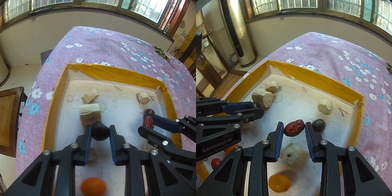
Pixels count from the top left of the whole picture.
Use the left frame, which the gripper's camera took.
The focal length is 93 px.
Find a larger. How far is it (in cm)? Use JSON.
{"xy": [90, 115], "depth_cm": 12.6}
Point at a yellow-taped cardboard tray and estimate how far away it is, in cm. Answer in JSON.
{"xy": [116, 74], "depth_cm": 17.7}
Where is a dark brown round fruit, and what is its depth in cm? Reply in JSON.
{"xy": [149, 112], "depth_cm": 15.8}
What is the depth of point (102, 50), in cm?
26.0
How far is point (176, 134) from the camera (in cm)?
13.4
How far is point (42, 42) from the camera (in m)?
0.848
